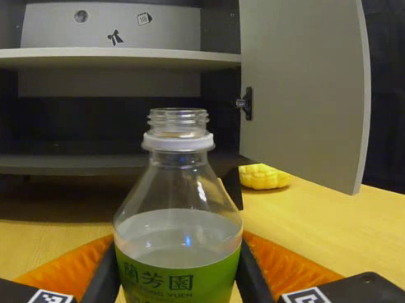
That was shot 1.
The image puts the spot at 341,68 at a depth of 25.3cm.
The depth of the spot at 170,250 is 10.2cm.
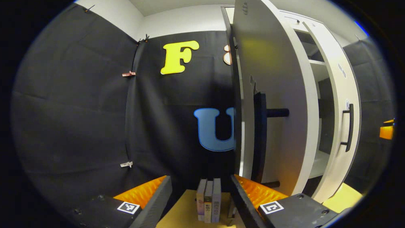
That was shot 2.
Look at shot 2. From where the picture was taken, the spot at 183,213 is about 51.8cm away.
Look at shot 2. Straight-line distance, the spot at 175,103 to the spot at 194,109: 13.3cm.
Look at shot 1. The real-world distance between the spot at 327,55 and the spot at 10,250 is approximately 53.5cm.
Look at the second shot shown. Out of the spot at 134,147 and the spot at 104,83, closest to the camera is the spot at 104,83.
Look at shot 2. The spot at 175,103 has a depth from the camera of 83.6cm.
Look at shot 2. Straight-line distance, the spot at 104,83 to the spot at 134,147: 51.1cm.
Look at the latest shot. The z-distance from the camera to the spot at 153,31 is 92.4cm.
